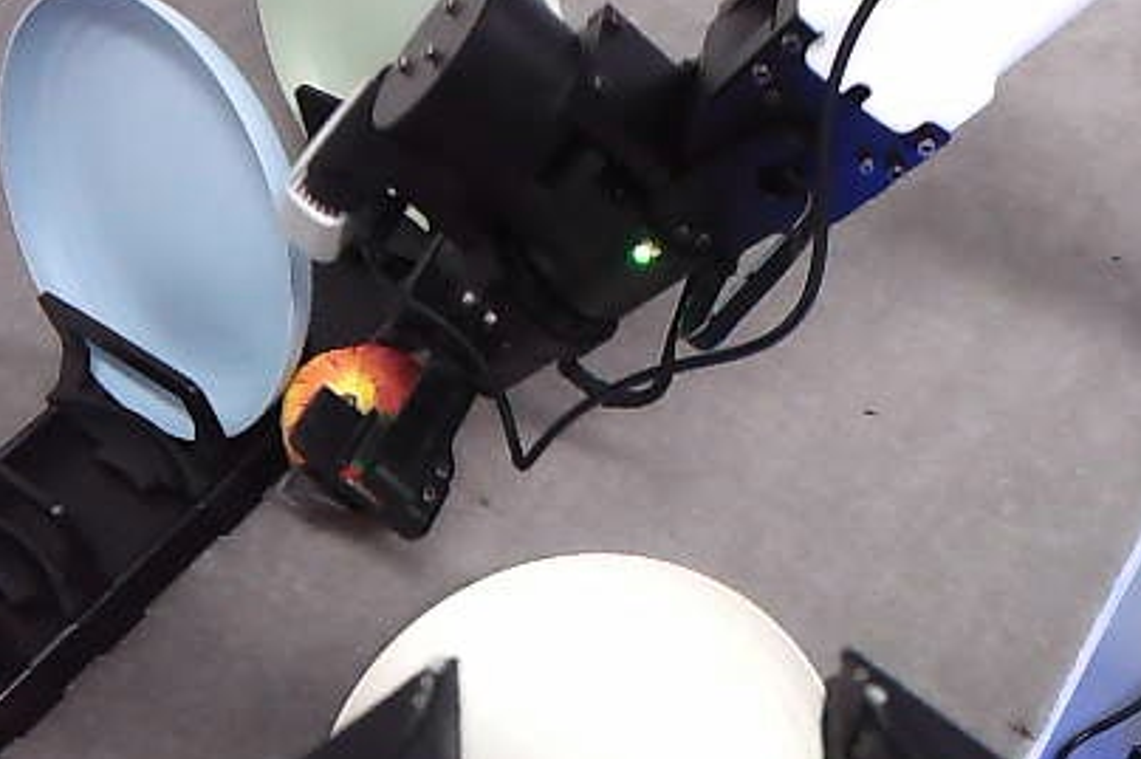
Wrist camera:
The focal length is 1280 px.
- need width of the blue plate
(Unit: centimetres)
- Edge to edge, the blue plate spans 16.9 cm.
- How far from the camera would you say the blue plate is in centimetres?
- From the viewpoint of this photo, the blue plate is 56.2 cm away.
